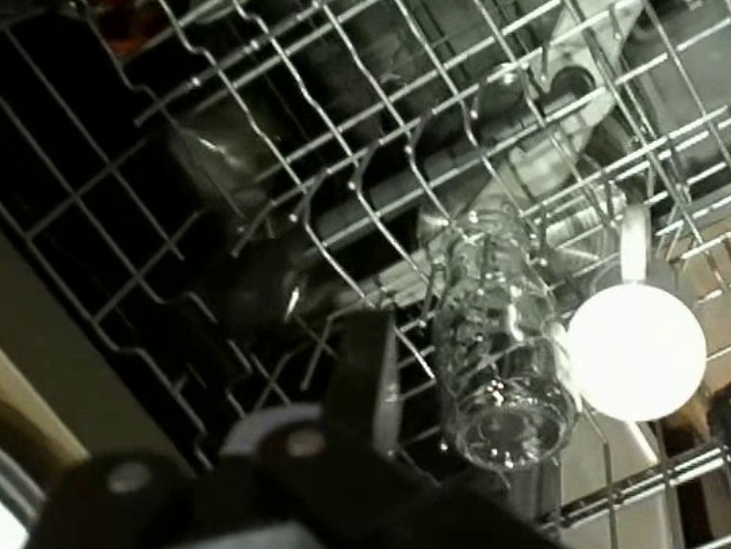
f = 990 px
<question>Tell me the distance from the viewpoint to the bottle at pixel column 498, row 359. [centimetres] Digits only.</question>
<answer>53.1</answer>
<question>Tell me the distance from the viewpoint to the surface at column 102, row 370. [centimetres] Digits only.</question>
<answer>40.2</answer>
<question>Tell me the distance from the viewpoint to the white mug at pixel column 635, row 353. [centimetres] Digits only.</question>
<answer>55.6</answer>
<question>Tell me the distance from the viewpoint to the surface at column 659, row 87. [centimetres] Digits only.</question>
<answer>59.7</answer>
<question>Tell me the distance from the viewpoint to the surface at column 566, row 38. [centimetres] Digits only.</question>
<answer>59.9</answer>
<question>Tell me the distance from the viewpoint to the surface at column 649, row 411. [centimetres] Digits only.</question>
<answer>56.2</answer>
